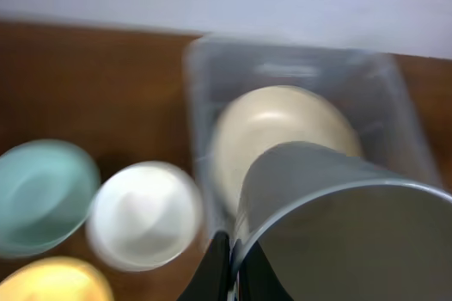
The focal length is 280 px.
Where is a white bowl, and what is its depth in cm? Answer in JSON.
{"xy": [143, 214], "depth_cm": 36.5}
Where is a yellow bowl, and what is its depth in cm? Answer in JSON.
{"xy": [48, 282], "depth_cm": 30.5}
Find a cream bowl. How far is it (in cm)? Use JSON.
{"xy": [279, 130], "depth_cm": 41.8}
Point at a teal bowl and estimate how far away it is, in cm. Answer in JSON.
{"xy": [33, 193], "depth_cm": 34.5}
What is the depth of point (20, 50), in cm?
42.3
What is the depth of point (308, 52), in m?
0.38
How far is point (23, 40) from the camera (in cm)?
43.0
